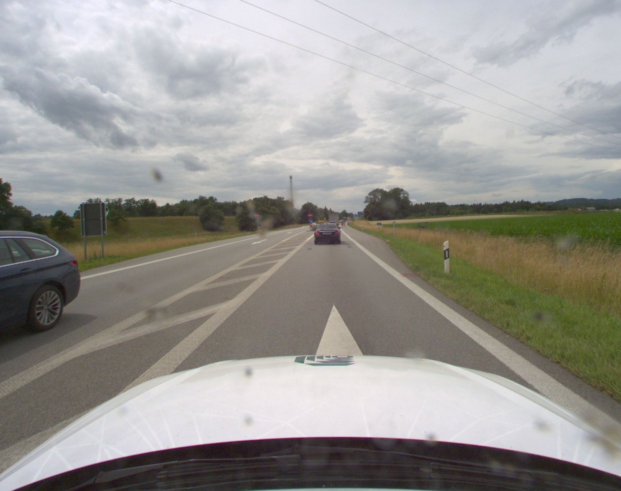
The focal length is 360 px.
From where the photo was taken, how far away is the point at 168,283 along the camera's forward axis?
30.9 ft

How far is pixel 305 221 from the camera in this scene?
61.6 m

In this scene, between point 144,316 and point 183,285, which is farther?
point 183,285

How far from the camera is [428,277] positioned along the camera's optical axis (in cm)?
922

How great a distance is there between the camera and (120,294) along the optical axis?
26.8ft

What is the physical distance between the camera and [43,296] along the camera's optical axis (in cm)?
540

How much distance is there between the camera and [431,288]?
8051 mm

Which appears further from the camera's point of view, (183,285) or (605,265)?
(183,285)

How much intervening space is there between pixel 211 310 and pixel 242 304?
23.3 inches

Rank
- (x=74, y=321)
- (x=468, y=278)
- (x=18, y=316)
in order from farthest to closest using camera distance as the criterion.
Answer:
(x=468, y=278) → (x=74, y=321) → (x=18, y=316)

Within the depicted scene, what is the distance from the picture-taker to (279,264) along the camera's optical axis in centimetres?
1314

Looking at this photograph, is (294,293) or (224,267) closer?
(294,293)

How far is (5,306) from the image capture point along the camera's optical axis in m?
4.81

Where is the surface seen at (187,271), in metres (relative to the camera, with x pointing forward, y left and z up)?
(11.79, 3.96, -0.81)

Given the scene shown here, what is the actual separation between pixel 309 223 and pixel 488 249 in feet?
151

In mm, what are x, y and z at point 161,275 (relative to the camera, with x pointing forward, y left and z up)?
(10987, 4456, -866)

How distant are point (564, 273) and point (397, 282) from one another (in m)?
3.63

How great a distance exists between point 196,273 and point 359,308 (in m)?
6.51

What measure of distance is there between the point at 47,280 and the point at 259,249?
53.3ft

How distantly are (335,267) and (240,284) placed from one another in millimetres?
3906

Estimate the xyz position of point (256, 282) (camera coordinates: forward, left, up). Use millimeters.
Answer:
(9294, 1375, -905)

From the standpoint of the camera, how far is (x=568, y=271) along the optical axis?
25.7 ft

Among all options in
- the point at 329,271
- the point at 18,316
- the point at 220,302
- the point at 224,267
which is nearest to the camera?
the point at 18,316
